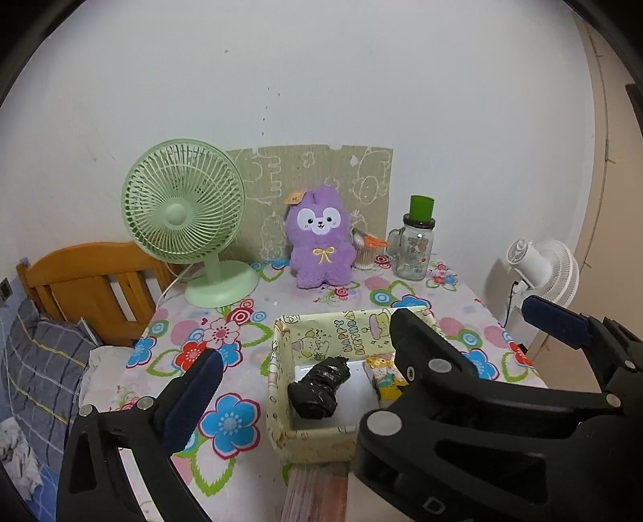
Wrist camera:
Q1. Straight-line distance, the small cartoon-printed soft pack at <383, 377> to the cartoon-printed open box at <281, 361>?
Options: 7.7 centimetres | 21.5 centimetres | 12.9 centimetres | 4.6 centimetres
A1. 12.9 centimetres

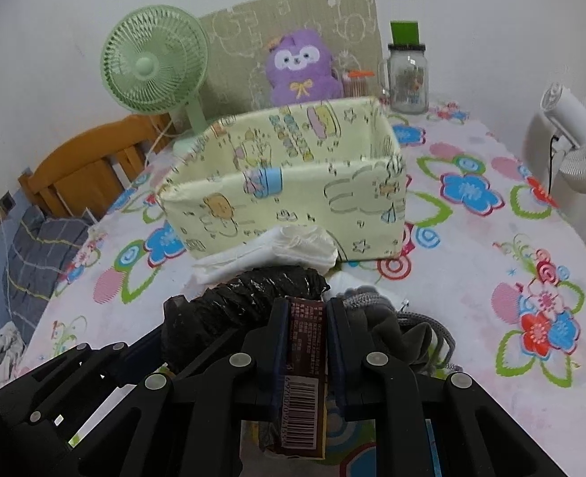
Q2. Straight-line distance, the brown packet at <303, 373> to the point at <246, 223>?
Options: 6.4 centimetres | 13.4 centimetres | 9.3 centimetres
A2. 13.4 centimetres

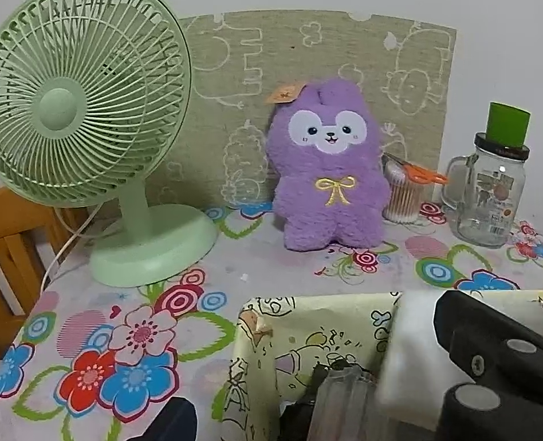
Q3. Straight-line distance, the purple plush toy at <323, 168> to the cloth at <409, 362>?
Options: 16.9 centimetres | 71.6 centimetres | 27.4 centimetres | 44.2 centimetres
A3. 27.4 centimetres

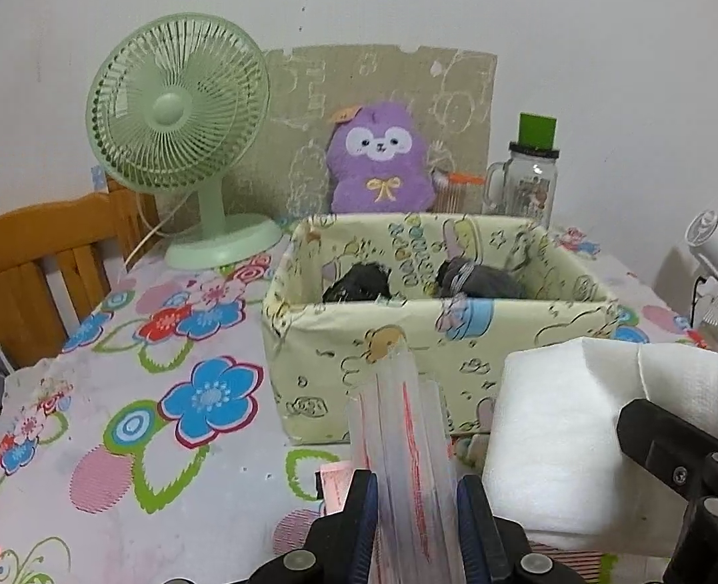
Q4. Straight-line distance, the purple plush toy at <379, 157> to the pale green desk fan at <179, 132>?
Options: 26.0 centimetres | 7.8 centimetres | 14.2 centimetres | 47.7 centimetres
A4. 26.0 centimetres

